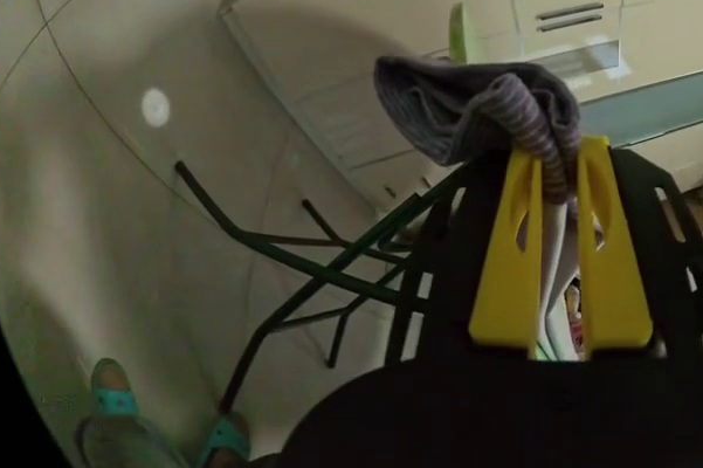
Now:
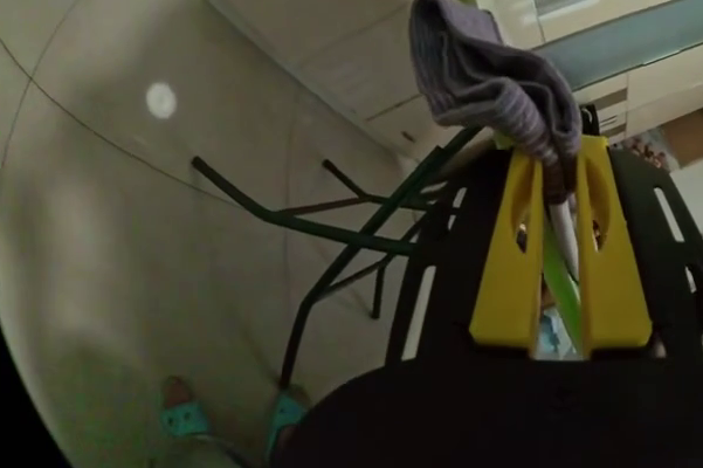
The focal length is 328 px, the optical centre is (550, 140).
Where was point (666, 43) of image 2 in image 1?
[652, 125]
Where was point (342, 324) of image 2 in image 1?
[293, 367]
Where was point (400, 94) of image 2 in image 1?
[388, 149]
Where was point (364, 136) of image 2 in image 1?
[347, 184]
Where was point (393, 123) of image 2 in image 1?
[377, 175]
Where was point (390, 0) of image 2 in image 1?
[391, 53]
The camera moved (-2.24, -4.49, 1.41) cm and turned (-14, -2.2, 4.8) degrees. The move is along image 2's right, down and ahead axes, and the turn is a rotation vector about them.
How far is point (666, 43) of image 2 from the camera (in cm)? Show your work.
Same point in image 1: (652, 125)
Lens distortion: too large to triangulate
Estimated depth ≈ 212.7 cm
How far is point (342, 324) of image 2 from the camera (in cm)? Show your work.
Same point in image 1: (293, 367)
Lens distortion: too large to triangulate
Estimated depth ≈ 107.9 cm
